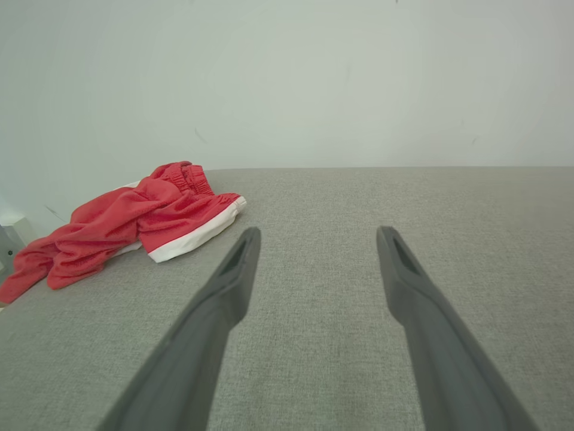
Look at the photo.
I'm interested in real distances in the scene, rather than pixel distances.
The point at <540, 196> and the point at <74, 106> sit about 871mm from each other.
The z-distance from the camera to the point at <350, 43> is 531mm.
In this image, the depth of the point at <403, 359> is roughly 182mm.
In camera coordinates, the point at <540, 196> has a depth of 321mm.
